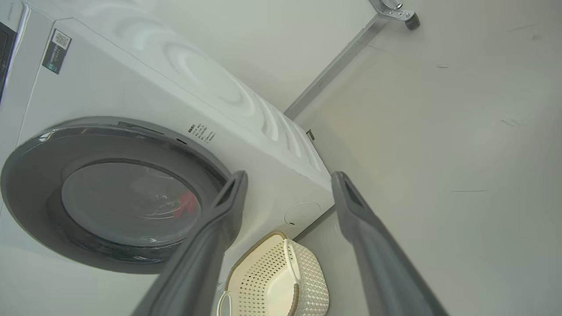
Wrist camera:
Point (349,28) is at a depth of 87.1 cm.
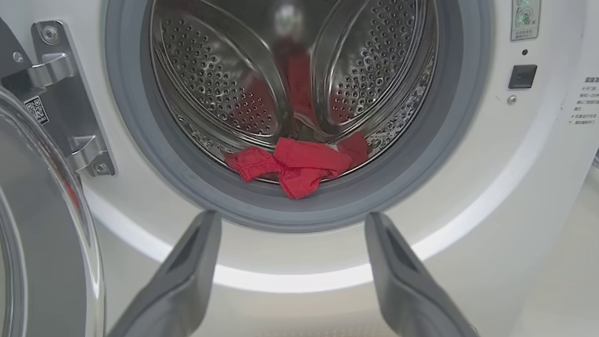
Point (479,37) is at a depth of 29.8 cm.
